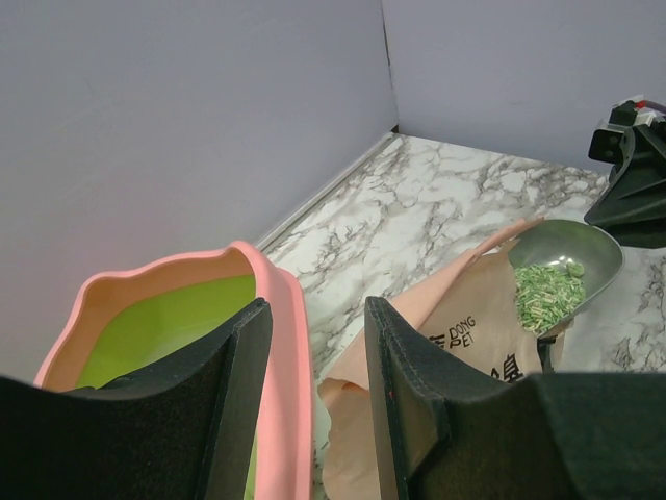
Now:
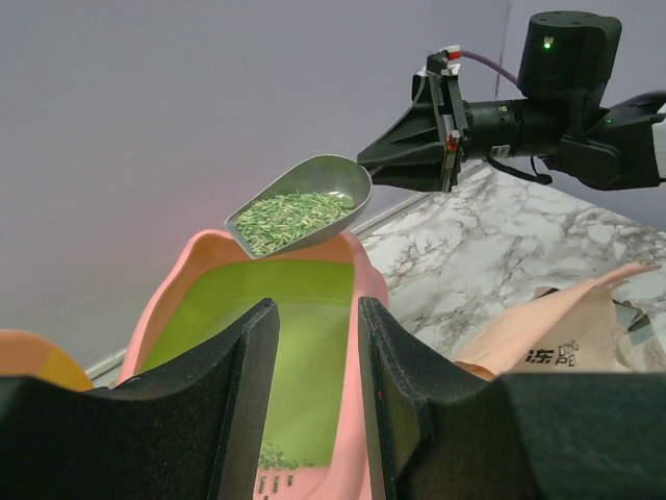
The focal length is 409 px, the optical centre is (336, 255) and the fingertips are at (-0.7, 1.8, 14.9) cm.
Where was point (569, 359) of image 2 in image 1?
[464, 339]
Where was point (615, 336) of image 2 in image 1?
[516, 299]
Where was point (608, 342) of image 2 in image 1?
[508, 307]
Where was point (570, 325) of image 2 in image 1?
[461, 301]
